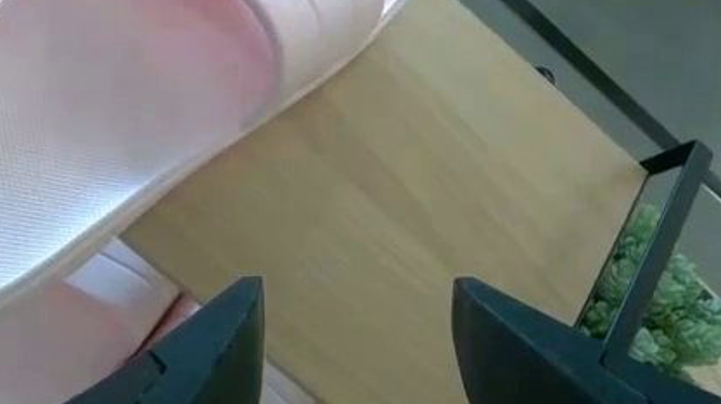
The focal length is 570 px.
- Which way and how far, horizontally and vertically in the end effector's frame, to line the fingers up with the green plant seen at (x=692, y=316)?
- right: 0.188 metres, then down: 0.104 metres
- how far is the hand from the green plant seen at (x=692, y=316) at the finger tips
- 0.270 metres
